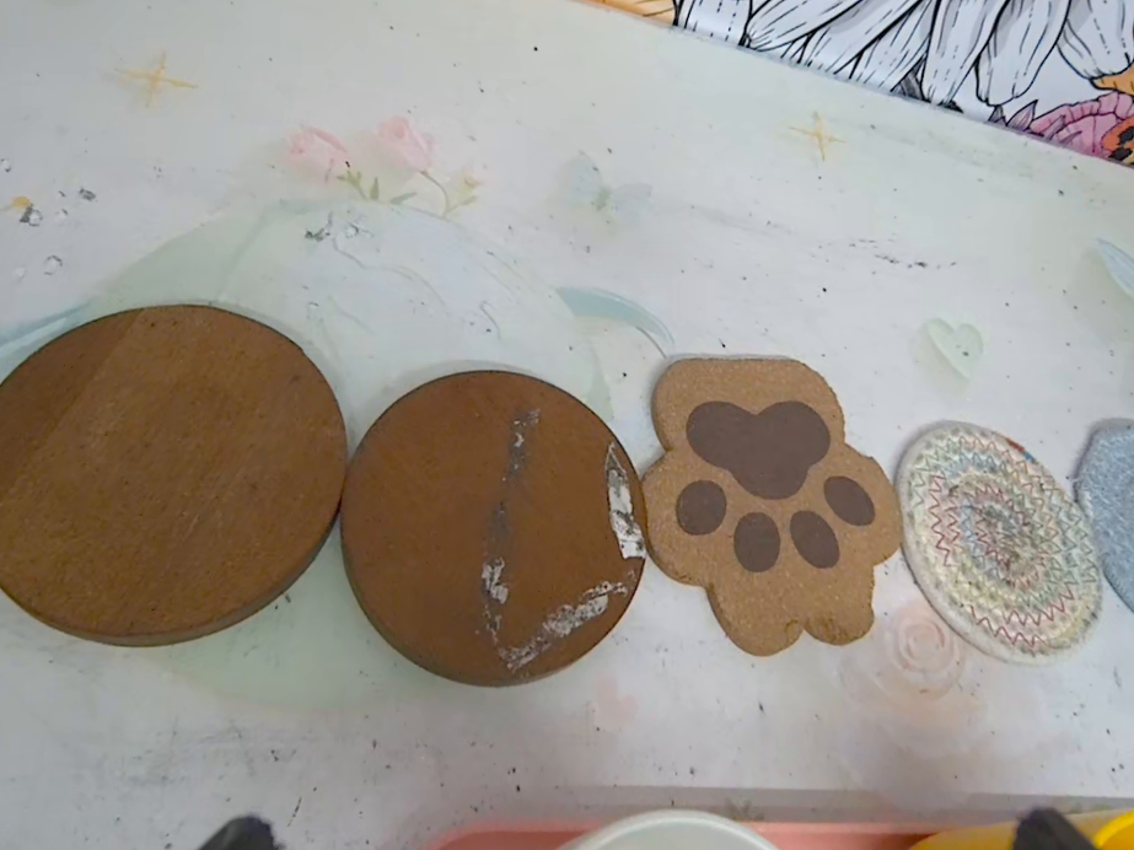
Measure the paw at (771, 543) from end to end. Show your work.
Actual size ≈ 12.2 cm
Edge pixels: (771, 359), (771, 654)
Apparent size = 654 - 359 = 295 px
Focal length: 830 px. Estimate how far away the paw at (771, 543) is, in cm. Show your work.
Depth = focal length · actual size / apparent size = 830 · 12.2 / 295 = 34.3 cm
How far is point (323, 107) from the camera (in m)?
0.369
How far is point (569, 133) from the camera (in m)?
0.410
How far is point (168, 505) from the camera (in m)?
0.262
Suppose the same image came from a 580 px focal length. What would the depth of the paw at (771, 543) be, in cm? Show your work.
Depth = focal length · actual size / apparent size = 580 · 12.2 / 295 = 24.0 cm
